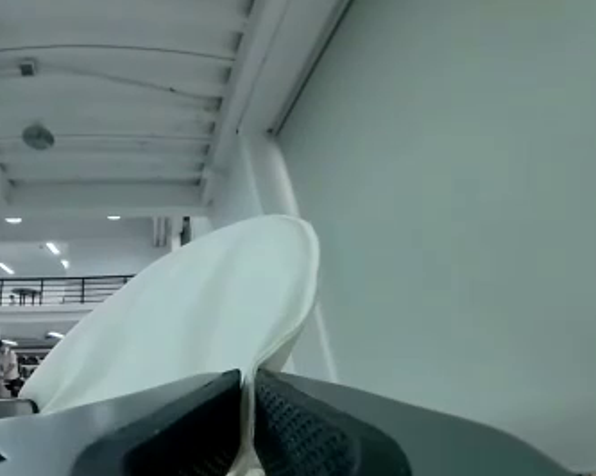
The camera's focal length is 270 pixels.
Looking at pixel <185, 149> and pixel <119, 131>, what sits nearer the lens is pixel <119, 131>.
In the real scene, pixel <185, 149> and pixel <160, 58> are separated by 0.8m, point to point.
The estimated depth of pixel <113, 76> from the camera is 1.2m.
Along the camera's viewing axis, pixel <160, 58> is 1.2m out.
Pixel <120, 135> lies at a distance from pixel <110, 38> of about 0.7m.
